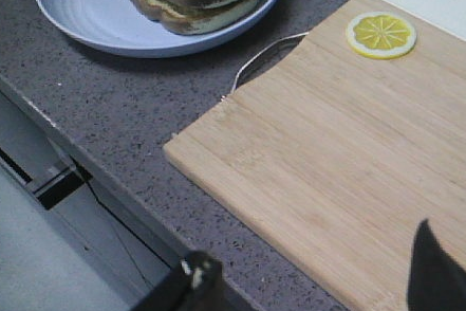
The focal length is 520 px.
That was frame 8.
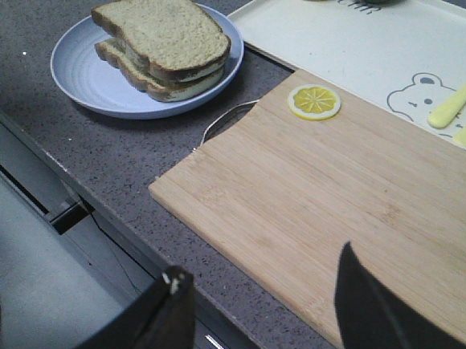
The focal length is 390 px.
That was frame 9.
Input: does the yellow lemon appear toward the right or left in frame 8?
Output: Right
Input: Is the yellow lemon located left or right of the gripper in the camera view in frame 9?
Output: Right
